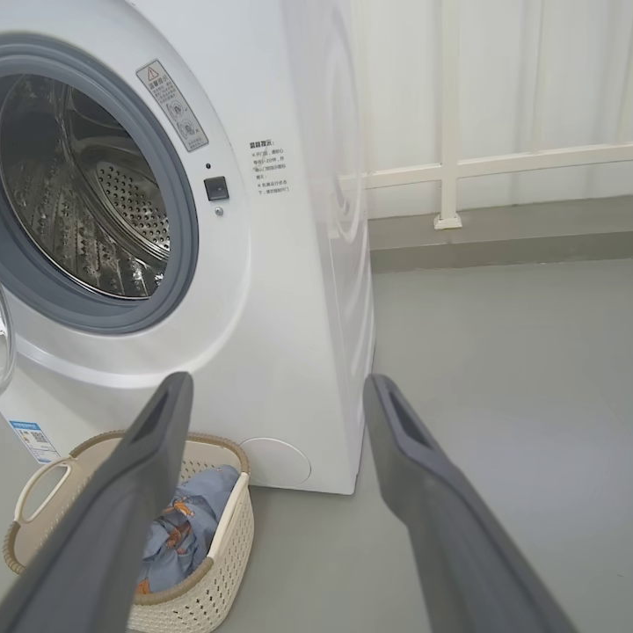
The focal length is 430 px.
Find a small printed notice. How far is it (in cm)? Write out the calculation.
Pixel: (271, 174)
Edges: (265, 139), (273, 194)
Size in the image = sqrt((273 - 265)^2 + (194 - 139)^2) = 56 px
True size: about 4.5 cm
Distance from the camera = focal length * true size / size in the image = 430 * 4.5 / 56 = 34.6 cm
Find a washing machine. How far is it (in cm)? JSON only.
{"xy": [197, 240], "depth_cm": 44.6}
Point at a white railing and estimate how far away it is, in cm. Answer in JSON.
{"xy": [556, 159], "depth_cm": 100.3}
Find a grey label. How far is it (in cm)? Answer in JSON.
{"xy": [154, 77], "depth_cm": 36.5}
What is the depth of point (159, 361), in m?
0.555
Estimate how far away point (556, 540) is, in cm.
48.1
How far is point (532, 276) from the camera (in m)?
0.969
